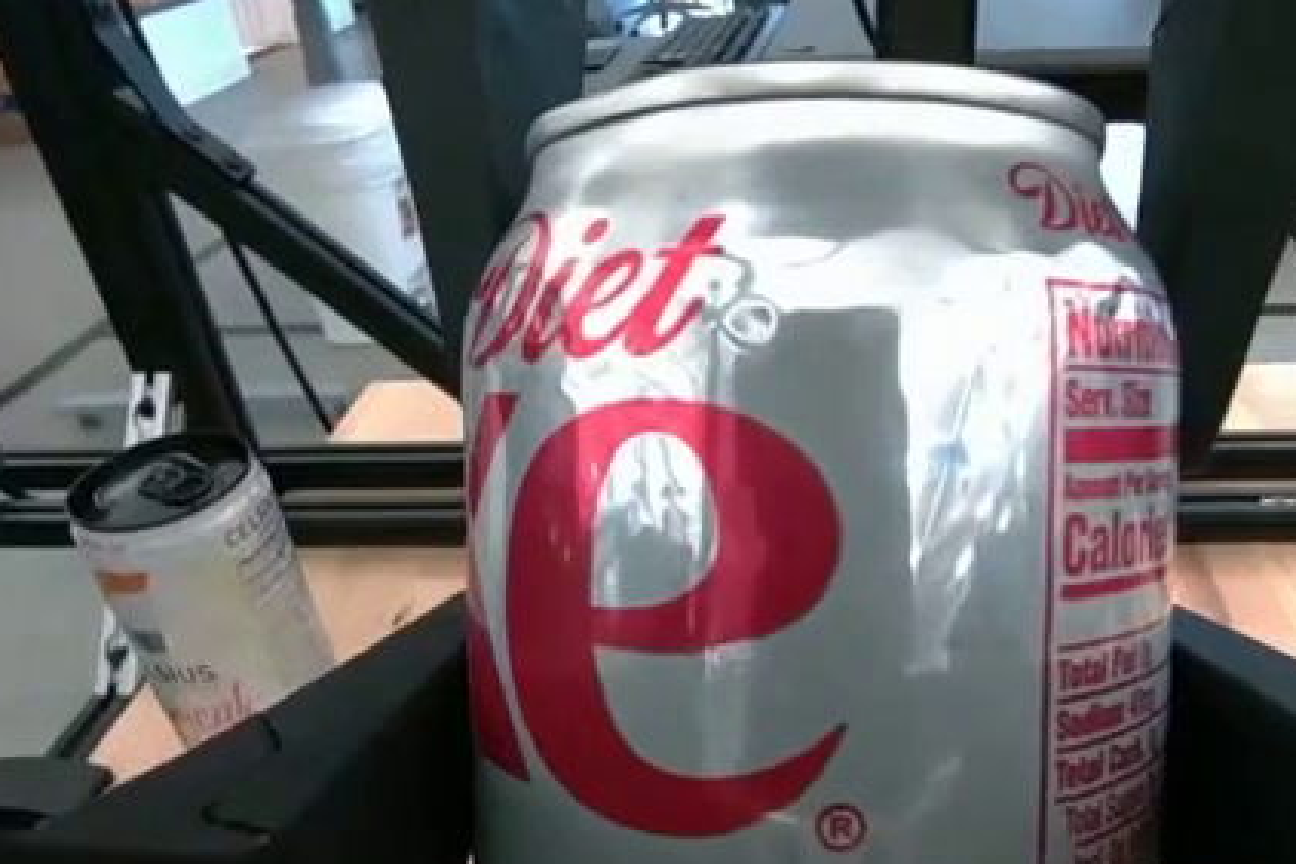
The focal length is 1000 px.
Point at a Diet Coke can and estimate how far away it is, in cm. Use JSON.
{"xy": [819, 341], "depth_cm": 6.9}
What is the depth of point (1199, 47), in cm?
9.1
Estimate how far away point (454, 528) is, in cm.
52.1
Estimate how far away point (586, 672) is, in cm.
7.3
